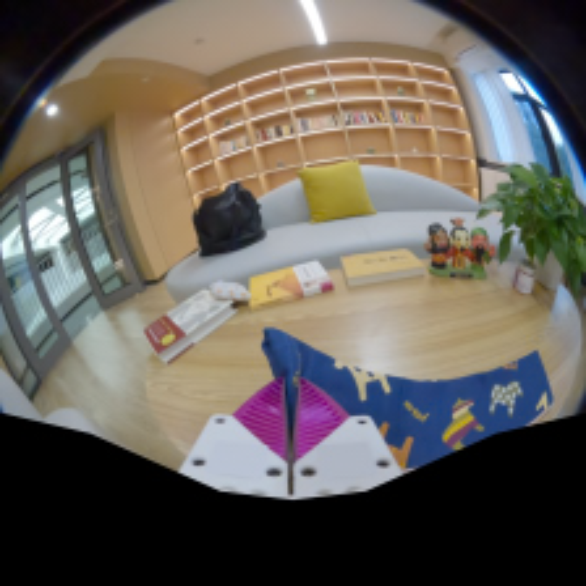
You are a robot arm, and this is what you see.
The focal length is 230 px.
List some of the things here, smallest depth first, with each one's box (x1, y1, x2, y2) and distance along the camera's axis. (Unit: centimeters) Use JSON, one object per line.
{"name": "colorful figurine", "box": [471, 228, 494, 267], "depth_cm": 41.2}
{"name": "colorful figurine", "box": [447, 217, 471, 269], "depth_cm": 45.0}
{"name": "colorful figurine", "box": [424, 222, 450, 269], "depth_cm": 46.2}
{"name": "white and red book", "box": [144, 290, 235, 364], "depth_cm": 48.7}
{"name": "yellow book", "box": [340, 249, 426, 288], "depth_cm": 54.2}
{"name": "yellow book", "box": [249, 262, 332, 309], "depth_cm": 57.3}
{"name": "black bag", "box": [194, 183, 267, 256], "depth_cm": 107.4}
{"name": "yellow pillow", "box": [298, 162, 377, 222], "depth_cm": 127.5}
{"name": "light gray sofa", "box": [165, 165, 502, 301], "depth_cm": 129.8}

